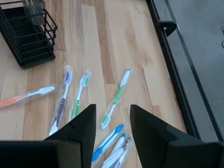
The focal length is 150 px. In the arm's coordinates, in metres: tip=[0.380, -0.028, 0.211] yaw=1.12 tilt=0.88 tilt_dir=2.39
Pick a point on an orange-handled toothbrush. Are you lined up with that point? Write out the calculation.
Orange-handled toothbrush: pixel (1, 105)
Where the gripper would land if lowered straight down: (66, 142)
Gap right in the picture ≈ -0.127 m
Gap up in the picture ≈ 0.058 m
Picture right, in the arm's axes = (cos(yaw), sin(yaw)) = (cos(1.12), sin(1.12)) = (0.436, 0.900)
Picture up, in the arm's axes = (-sin(yaw), cos(yaw)) = (-0.900, 0.436)
Move = gap right × picture right + gap up × picture up = -0.127 × (0.436, 0.900) + 0.058 × (-0.900, 0.436) = (-0.108, -0.089) m
New position = tip + move = (0.380, -0.028) + (-0.108, -0.089) = (0.272, -0.117) m
Distance to move = √((-0.108)² + (-0.089)²) = 0.140 m
Lined up (within 0.02 m)? 0.140 ≥ 0.02, so no
